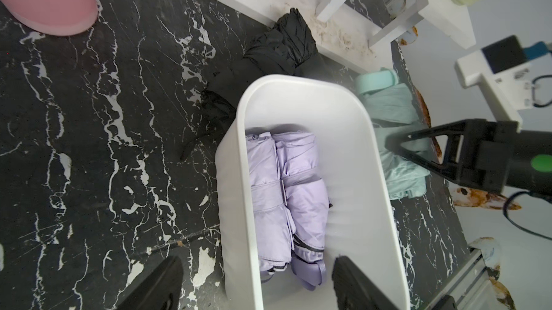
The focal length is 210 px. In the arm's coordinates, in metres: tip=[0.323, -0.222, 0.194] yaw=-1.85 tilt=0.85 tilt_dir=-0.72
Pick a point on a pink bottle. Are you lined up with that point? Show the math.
Pink bottle: at (50, 1)
Going straight down, the gripper lands at: (194, 235)
Gap right in the image ≈ -0.159 m
Gap up in the image ≈ 0.207 m
Image right, in the arm's axes = (cos(yaw), sin(yaw)) = (cos(-1.85), sin(-1.85)) = (-0.276, -0.961)
Image up, in the arm's axes = (-sin(yaw), cos(yaw)) = (0.961, -0.276)
Move = gap right × image right + gap up × image up = -0.159 × (-0.276, -0.961) + 0.207 × (0.961, -0.276) = (0.243, 0.096) m
Goal = tip + move = (0.323, -0.222) + (0.243, 0.096) = (0.566, -0.126) m
Length of the move = √(0.243² + 0.096²) = 0.261 m
Lined up (within 0.02 m)? 0.261 ≥ 0.02, so no
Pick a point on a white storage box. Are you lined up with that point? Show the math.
White storage box: at (282, 104)
Going straight down, the gripper lands at: (194, 235)
Gap right in the image ≈ 0.066 m
Gap up in the image ≈ 0.130 m
Image right, in the arm's axes = (cos(yaw), sin(yaw)) = (cos(-1.85), sin(-1.85)) = (-0.276, -0.961)
Image up, in the arm's axes = (-sin(yaw), cos(yaw)) = (0.961, -0.276)
Move = gap right × image right + gap up × image up = 0.066 × (-0.276, -0.961) + 0.130 × (0.961, -0.276) = (0.107, -0.099) m
Goal = tip + move = (0.323, -0.222) + (0.107, -0.099) = (0.430, -0.321) m
Length of the move = √(0.107² + (-0.099)²) = 0.146 m
Lined up (within 0.02 m)? 0.146 ≥ 0.02, so no
